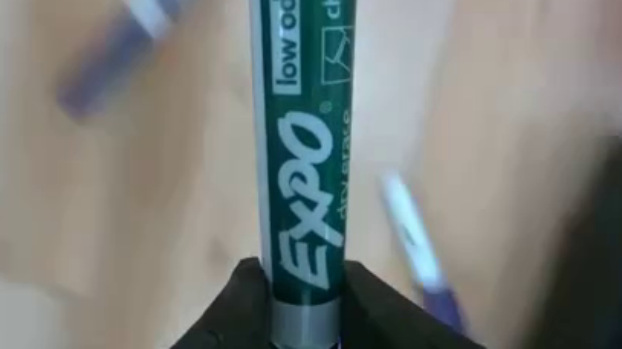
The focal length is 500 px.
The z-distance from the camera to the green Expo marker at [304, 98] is eight centimetres.
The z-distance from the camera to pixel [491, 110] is twenty-three centimetres.
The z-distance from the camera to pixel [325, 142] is eight centimetres.
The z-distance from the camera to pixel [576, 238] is twenty-three centimetres.
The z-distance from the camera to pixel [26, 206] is twenty centimetres.
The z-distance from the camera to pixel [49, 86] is nineteen centimetres.
